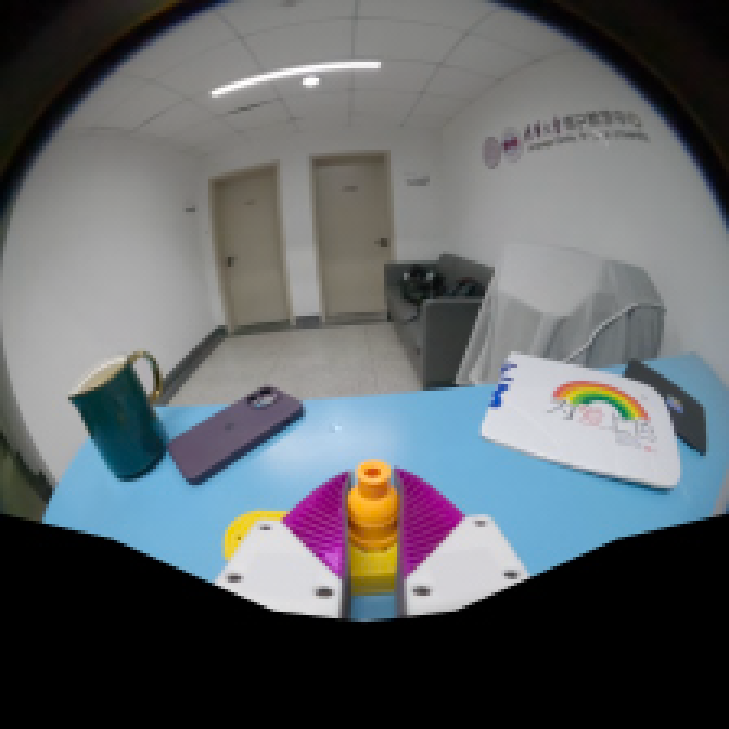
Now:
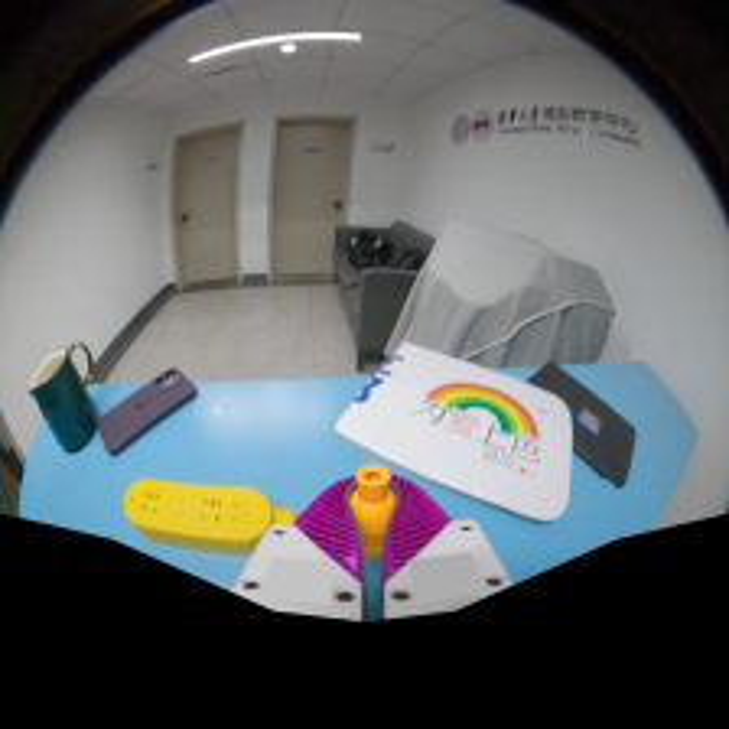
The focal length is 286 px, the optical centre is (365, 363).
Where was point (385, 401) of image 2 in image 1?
[518, 404]
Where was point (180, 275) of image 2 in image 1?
[230, 318]
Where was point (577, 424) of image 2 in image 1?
[669, 407]
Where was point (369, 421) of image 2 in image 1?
[510, 423]
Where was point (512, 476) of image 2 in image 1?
[641, 455]
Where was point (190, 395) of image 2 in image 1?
[297, 413]
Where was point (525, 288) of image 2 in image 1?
[595, 294]
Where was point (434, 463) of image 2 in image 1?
[582, 454]
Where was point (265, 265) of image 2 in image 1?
[317, 306]
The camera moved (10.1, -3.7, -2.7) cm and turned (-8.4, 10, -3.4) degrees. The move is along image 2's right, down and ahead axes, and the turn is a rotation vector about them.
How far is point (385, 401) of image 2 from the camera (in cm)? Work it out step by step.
In image 1: (518, 404)
Lens distortion: too large to triangulate
Depth by eye ≈ 36.4 cm
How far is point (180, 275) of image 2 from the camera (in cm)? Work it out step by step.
In image 1: (230, 318)
Lens distortion: too large to triangulate
Depth by eye ≈ 283.6 cm
